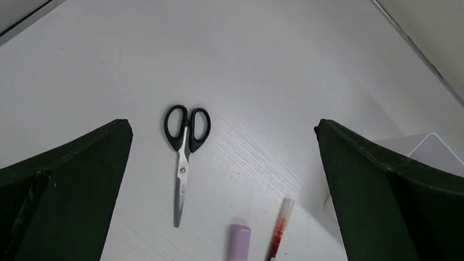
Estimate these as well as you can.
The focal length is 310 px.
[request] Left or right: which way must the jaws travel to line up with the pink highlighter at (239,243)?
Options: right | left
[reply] right
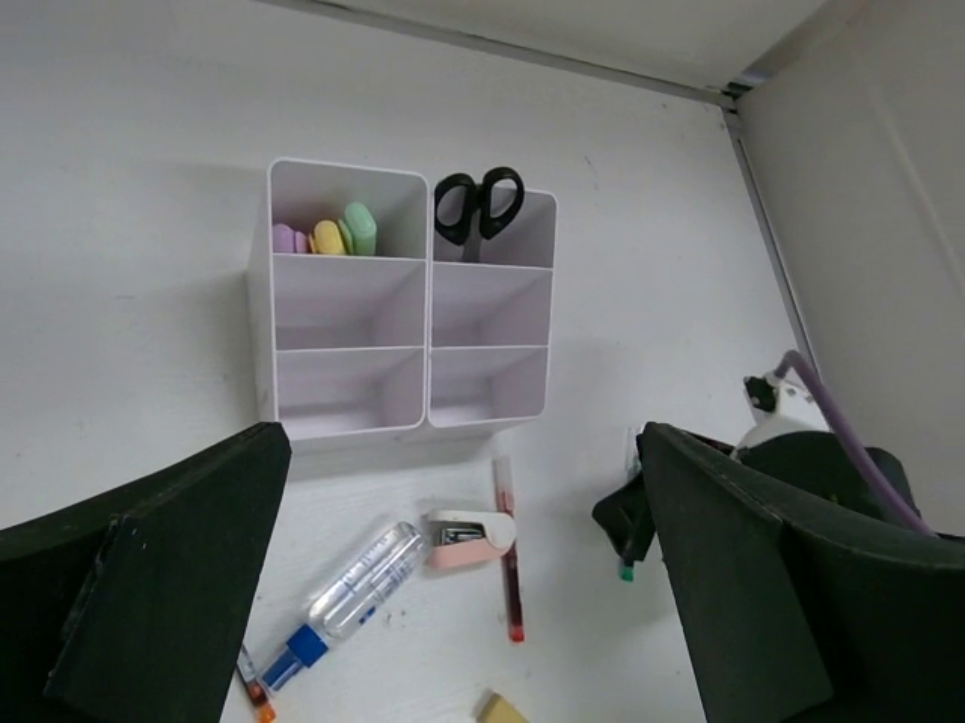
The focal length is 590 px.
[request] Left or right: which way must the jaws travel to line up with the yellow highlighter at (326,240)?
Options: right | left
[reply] left
